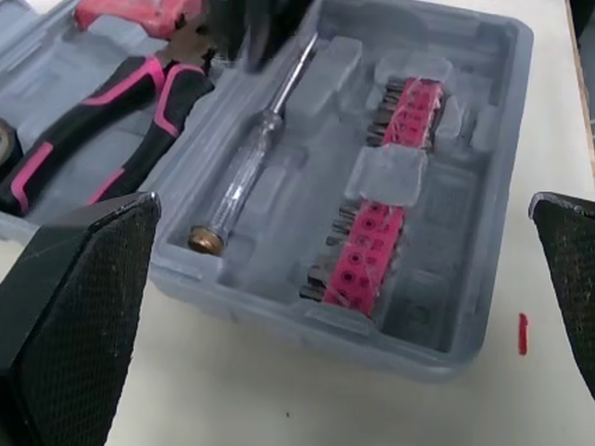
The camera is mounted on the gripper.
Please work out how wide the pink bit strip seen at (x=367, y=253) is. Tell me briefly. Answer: I'd say 1.7 cm.
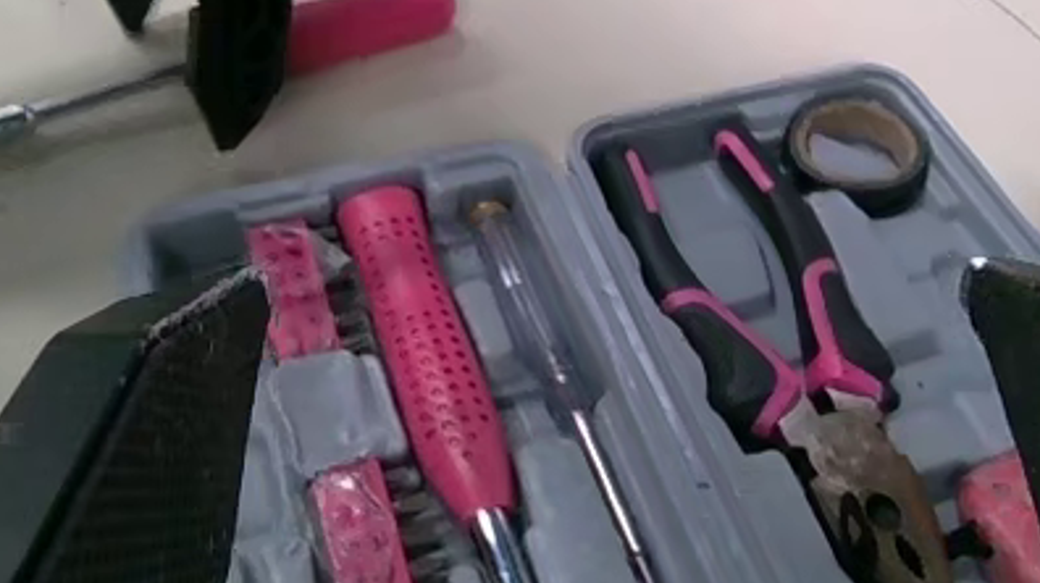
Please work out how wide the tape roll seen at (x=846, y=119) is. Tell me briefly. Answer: I'd say 4.3 cm.
